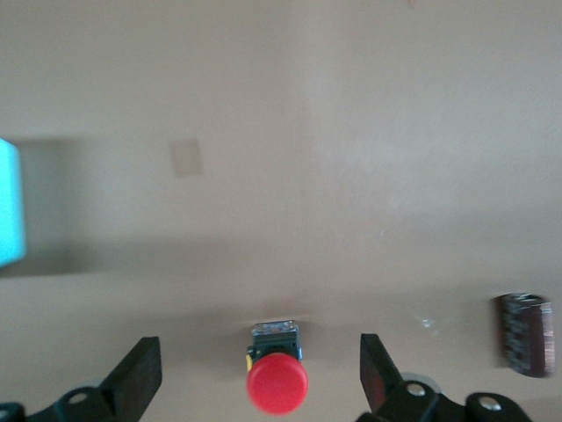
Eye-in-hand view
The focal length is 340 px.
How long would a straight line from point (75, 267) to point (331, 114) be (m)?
0.244 m
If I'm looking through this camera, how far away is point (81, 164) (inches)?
10.7 in
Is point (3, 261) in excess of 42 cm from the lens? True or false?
false
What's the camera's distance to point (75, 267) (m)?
0.274 m
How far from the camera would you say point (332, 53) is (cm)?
27.9 cm
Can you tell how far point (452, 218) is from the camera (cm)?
29.0 cm
